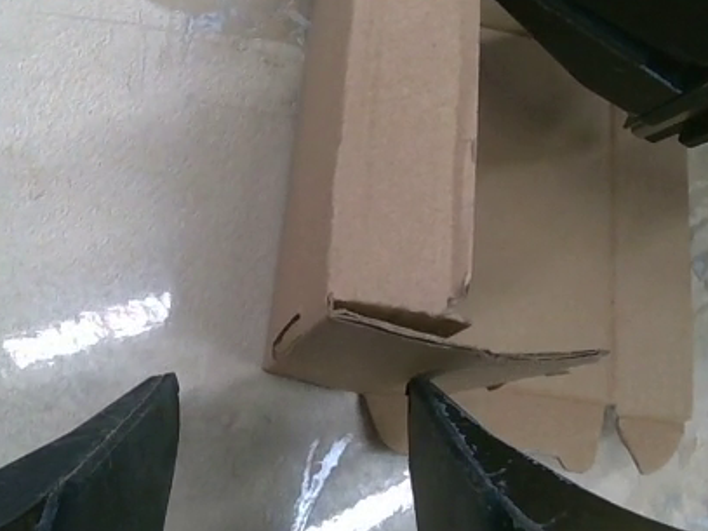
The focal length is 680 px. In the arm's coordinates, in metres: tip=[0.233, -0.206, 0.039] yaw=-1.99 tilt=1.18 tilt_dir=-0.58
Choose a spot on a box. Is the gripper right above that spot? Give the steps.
Box: at (444, 124)
Spot straight below the gripper: (252, 414)
Gap right in the image ≈ 0.010 m
Gap up in the image ≈ 0.042 m
Image right, in the arm's axes = (cos(yaw), sin(yaw)) = (cos(-1.99), sin(-1.99)) = (-0.407, -0.913)
Image up, in the arm's axes = (-sin(yaw), cos(yaw)) = (0.913, -0.407)
Move = gap right × image right + gap up × image up = 0.010 × (-0.407, -0.913) + 0.042 × (0.913, -0.407) = (0.034, -0.026) m
New position = tip + move = (0.233, -0.206) + (0.034, -0.026) = (0.267, -0.232) m
Length of the move = √(0.034² + (-0.026)²) = 0.043 m
Lined up (within 0.02 m)? 0.043 ≥ 0.02, so no
